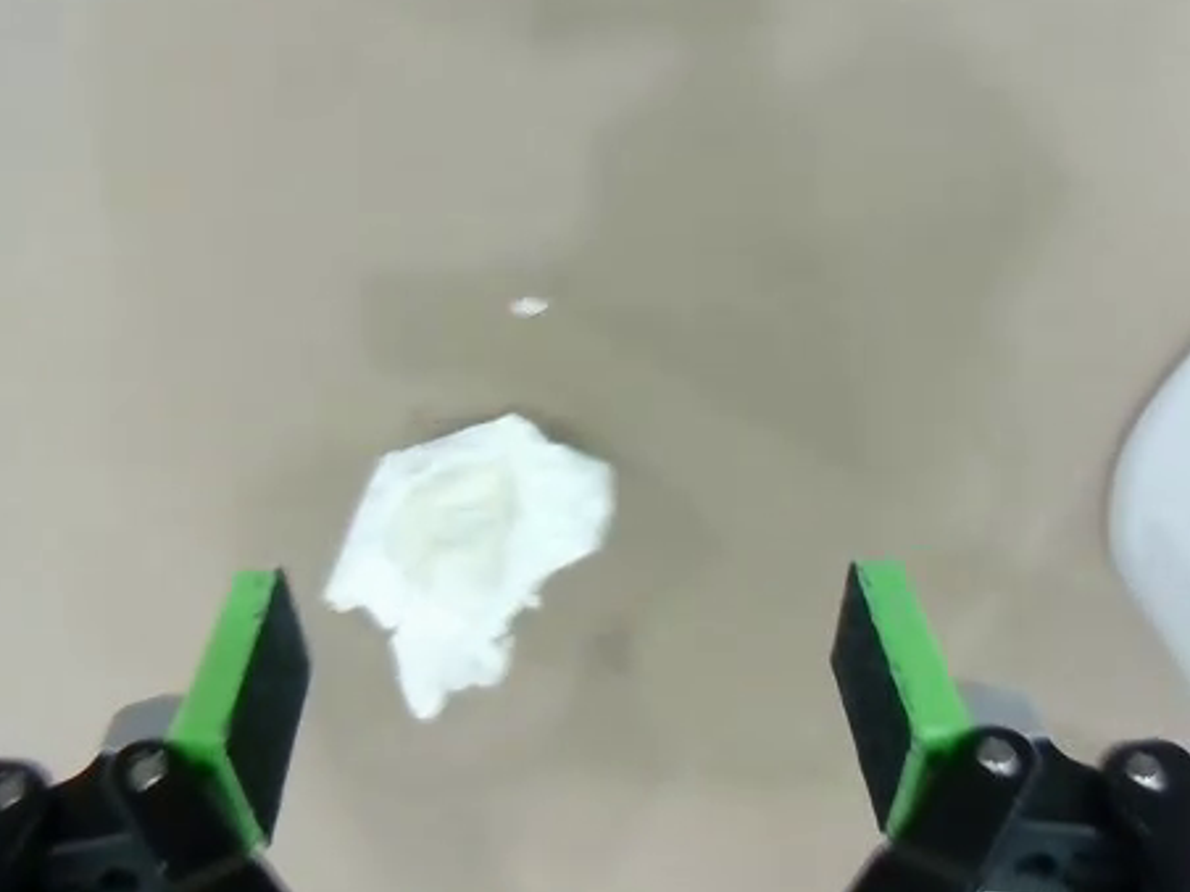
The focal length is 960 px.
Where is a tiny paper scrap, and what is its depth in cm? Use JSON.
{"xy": [469, 517], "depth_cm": 25.9}
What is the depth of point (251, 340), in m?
0.257
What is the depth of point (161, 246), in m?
0.248
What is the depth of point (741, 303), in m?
0.248
